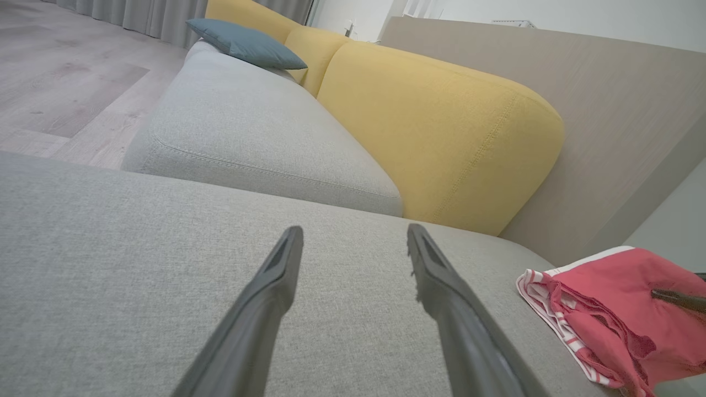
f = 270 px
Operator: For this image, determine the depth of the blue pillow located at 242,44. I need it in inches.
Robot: 50.6 inches
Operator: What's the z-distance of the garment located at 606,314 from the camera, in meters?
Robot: 0.305 meters
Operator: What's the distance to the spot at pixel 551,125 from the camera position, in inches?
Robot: 24.1 inches
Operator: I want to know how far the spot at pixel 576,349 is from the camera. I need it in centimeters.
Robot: 28.6 centimeters
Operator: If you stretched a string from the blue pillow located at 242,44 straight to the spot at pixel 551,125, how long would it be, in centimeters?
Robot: 134.6 centimeters
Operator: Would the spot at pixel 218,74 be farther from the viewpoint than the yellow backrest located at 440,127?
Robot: yes
